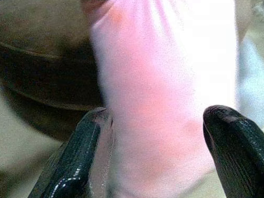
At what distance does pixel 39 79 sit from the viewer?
413mm

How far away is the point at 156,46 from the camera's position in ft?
0.844

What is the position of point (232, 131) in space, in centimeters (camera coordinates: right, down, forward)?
(3.5, 1.1, 7.3)

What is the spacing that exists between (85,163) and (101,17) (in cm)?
23.6

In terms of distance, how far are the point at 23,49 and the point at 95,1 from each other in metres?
0.197

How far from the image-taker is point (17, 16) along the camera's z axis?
397 mm

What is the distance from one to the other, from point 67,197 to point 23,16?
0.423 m

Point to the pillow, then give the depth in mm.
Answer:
(163, 84), 262 mm

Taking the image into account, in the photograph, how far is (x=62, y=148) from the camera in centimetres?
7.0

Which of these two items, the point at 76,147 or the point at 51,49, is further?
the point at 51,49

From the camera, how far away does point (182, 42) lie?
0.263m

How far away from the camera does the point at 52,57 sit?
376 mm

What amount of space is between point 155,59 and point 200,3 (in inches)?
3.90

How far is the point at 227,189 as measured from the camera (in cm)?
8.0

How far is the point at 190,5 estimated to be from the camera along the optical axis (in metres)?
0.267

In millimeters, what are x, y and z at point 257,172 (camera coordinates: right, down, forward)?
(36, 21, 60)

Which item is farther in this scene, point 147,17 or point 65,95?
point 65,95

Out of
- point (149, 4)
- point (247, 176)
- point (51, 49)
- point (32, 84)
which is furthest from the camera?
point (32, 84)
